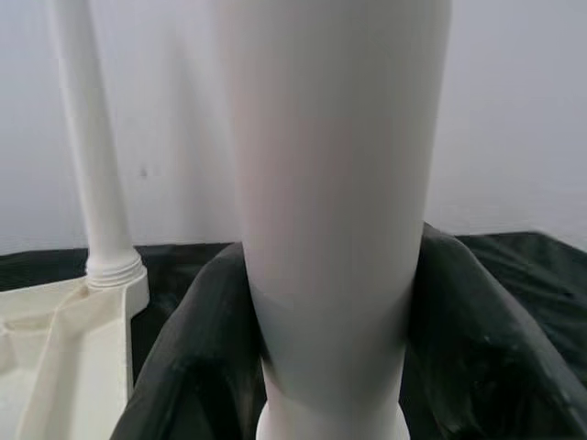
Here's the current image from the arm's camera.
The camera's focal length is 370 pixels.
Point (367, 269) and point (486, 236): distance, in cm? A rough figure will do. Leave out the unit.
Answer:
56
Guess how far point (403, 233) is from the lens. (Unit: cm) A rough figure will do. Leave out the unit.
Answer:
6
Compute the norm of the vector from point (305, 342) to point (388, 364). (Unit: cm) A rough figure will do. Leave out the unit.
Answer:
2
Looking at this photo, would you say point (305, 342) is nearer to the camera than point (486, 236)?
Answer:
Yes
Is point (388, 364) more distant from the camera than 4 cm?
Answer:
Yes
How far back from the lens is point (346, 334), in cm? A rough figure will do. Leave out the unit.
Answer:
7
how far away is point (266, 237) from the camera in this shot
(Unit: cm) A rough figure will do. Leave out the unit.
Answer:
6
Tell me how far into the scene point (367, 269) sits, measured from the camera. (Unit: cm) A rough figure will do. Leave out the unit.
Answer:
6
